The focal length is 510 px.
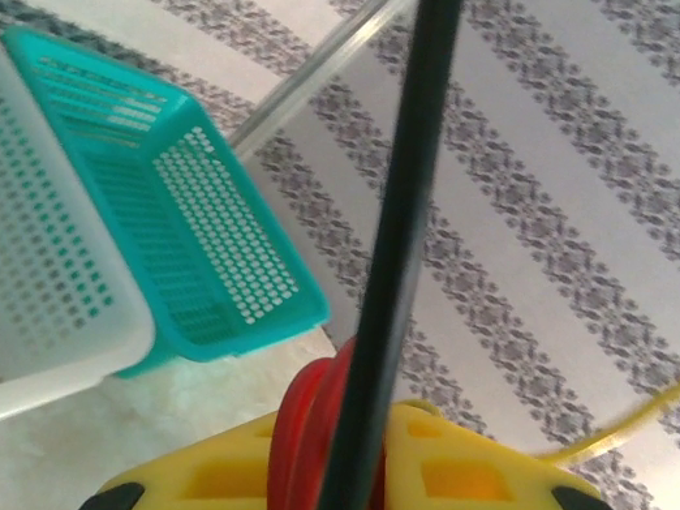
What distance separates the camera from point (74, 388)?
11.16 inches

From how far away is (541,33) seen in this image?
0.707 m

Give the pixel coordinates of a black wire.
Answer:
(403,227)

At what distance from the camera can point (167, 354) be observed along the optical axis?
0.382 meters

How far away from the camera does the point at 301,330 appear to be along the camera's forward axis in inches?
20.13

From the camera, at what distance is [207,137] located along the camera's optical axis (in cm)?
64.8

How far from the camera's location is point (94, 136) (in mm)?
592

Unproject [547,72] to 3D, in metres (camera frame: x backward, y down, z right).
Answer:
(-0.705, -0.255, 0.290)

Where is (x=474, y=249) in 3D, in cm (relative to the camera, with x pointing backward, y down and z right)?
(-75.6, -0.8, 19.9)

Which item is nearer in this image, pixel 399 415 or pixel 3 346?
pixel 399 415

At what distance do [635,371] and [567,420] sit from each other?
113 mm

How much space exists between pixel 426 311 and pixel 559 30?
441mm

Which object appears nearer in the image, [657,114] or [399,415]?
[399,415]

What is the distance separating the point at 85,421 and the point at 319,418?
0.392 meters

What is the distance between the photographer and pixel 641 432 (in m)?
0.673

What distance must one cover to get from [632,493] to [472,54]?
25.47 inches

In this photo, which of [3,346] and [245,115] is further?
[245,115]

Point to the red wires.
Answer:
(305, 436)

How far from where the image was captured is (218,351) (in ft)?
1.294
